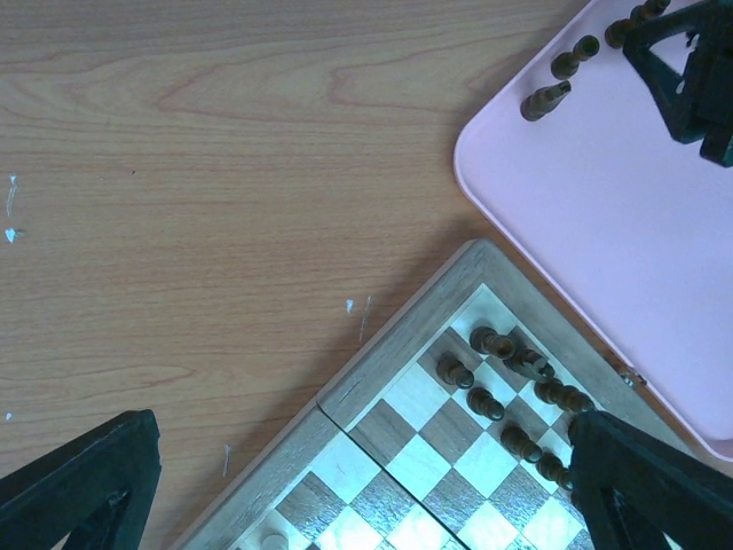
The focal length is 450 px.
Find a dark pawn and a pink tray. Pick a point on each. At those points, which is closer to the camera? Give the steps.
Dark pawn: at (515, 440), depth ≈ 26.6 cm
Pink tray: at (616, 209), depth ≈ 30.7 cm
Comparison: 26.6 < 30.7
Closer to the camera: dark pawn
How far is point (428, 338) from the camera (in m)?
0.268
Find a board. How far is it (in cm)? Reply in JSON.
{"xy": [393, 417], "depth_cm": 26.5}
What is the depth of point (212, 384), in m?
0.277
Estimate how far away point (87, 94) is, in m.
0.269
